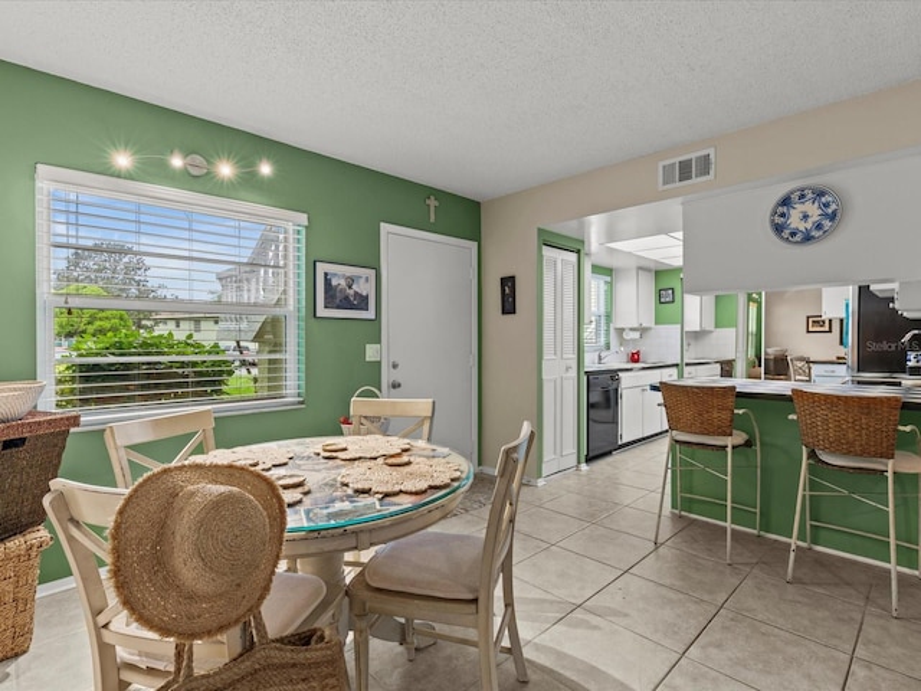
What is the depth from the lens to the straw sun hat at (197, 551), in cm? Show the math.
Edges: (194, 462), (194, 641)
True size parallel to the image plane ≈ 28.6 cm
Size in the image = 641 - 462 = 179 px
Focal length ≈ 490 px
Depth = focal length · true size / size in the image = 490 · 28.6 / 179 = 78.3 cm
